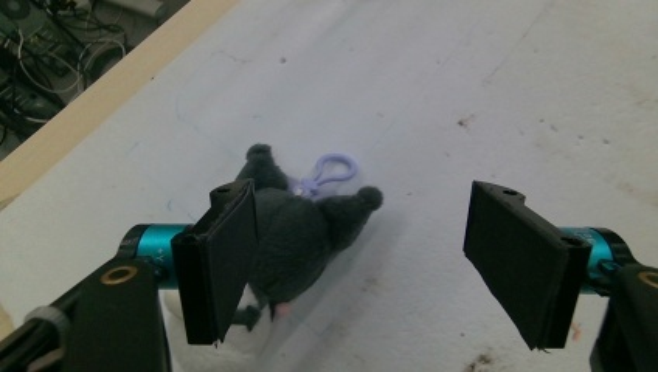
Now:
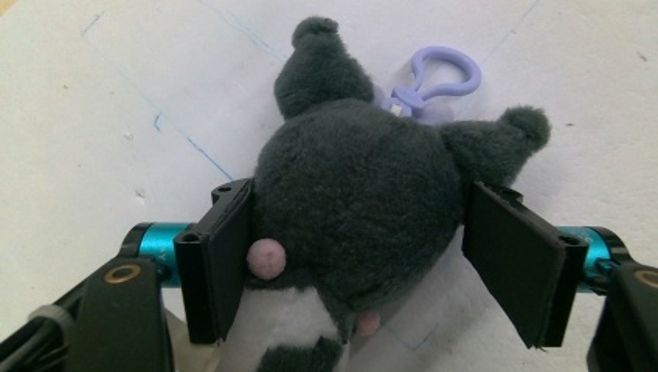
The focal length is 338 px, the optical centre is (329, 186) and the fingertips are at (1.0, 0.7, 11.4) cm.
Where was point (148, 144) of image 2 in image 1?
[162, 219]
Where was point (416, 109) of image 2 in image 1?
[313, 190]
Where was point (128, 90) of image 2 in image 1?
[152, 187]
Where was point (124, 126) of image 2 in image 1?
[149, 208]
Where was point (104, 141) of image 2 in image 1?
[135, 219]
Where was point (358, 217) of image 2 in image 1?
[265, 243]
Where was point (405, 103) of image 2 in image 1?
[307, 187]
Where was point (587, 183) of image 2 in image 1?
[419, 227]
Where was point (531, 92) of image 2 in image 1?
[387, 176]
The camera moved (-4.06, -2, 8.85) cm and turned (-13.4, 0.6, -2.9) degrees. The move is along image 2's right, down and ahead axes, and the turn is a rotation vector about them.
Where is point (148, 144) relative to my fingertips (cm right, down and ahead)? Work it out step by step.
Match in image 1: (162, 219)
Lens distortion: small
With the camera's turn undone = (162, 219) rotated by (13.4, -0.6, 2.9) degrees = (157, 131)
Shift in y = 131 - 144 = -13 px
Pixels from centre = 131 - 186 = -55 px
Depth = (focal length · move down - pixels from centre · move ahead) / shift = (338 · (-2) - (-55) · 8.85) / (-13) = (-676 - (-486.75)) / (-13) = -189.25 / (-13) = 14.6 cm
Right of the camera = (x - centre x) · depth / focal length = (148 - 329) · 14.6 / 338 = -7.8 cm
Down from the camera = (y - centre y) · depth / focal length = (144 - 186) · 14.6 / 338 = -1.8 cm
Offset = (right, down, depth) - fingertips = (-7.8, -1.8, 14.6) - (1.0, 0.7, 11.4) = (-8.8, -2.5, 3.2) cm
If I closed now, would that point be between the fingertips? no
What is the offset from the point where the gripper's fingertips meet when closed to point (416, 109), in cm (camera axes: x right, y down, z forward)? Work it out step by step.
Match in image 1: (313, 190)
Lens distortion: small
With the camera's turn undone = (313, 190) rotated by (13.4, -0.6, 2.9) degrees = (311, 109)
Shift in x = 311 - 416 = -105 px
Pixels from centre = 311 - 329 = -18 px
Depth = (focal length · move right - pixels from centre · move ahead) / shift = (338 · (-4.06) - (-18) · 8.85) / (-105) = (-1372.28 - (-159.3)) / (-105) = -1212.98 / (-105) = 11.6 cm
Right of the camera = (x - centre x) · depth / focal length = (416 - 329) · 11.6 / 338 = 3.0 cm
Down from the camera = (y - centre y) · depth / focal length = (109 - 186) · 11.6 / 338 = -2.6 cm
Offset = (right, down, depth) - fingertips = (3.0, -2.6, 11.6) - (1.0, 0.7, 11.4) = (2.0, -3.3, 0.2) cm
If I closed now, would that point be between the fingertips? no
